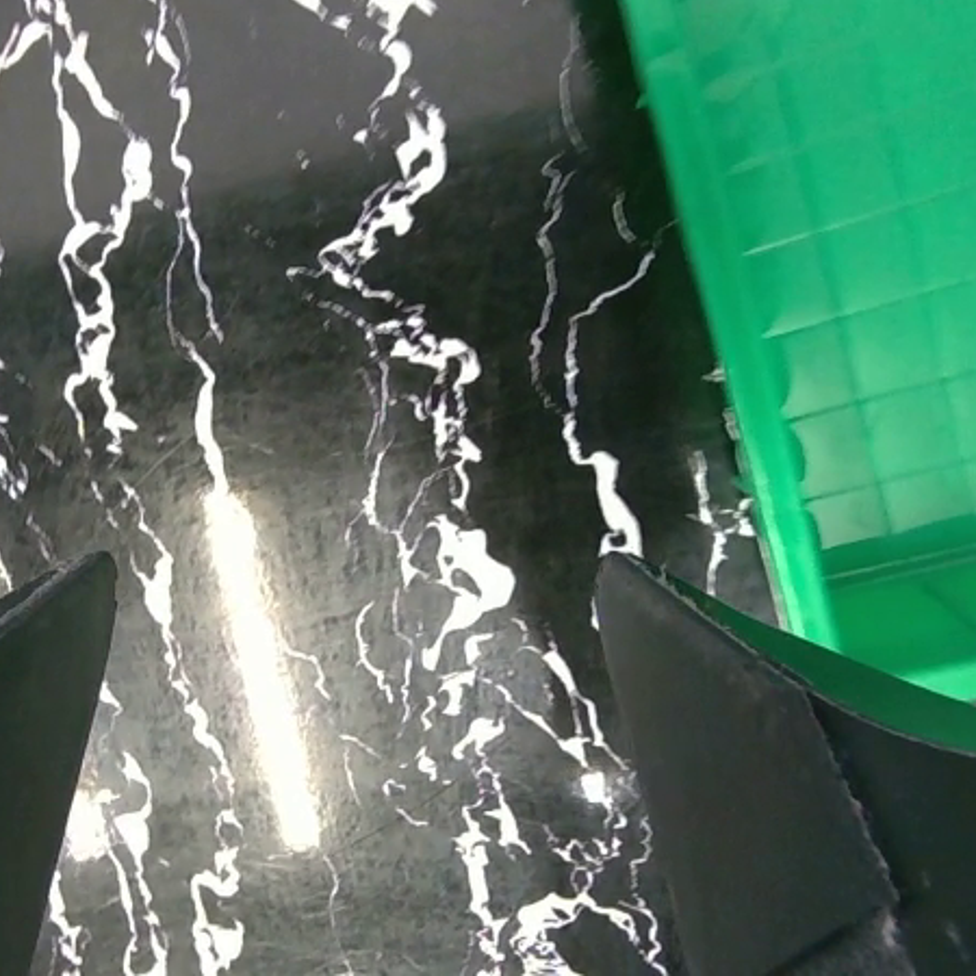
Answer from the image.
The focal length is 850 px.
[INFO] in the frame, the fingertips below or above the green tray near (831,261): below
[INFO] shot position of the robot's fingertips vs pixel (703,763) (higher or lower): higher
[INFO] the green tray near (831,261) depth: 27.1 centimetres
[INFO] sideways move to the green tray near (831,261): right 15.3 centimetres
